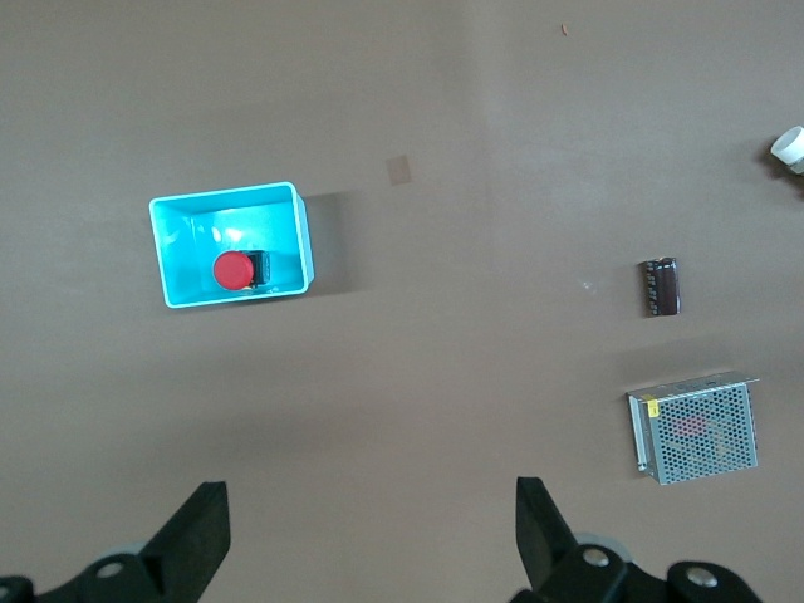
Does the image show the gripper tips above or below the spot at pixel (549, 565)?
In the image, the gripper tips are above the spot at pixel (549, 565).
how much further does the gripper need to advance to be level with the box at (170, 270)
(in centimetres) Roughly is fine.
For the fingertips to be even with the box at (170, 270), the arm must advance 33 cm.
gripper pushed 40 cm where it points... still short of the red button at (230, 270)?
no
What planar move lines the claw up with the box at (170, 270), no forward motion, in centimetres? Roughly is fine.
Before approaching the box at (170, 270), the arm must first move 23 cm left and 7 cm up.
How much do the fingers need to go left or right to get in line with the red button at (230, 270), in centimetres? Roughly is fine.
To line the gripper up with the red button at (230, 270), it needs to move 16 cm left.
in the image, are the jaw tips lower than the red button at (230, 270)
Yes.
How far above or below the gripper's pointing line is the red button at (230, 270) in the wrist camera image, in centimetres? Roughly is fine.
Seen from the wrist camera, the red button at (230, 270) sits off the gripper axis vertically, at 7 cm up.
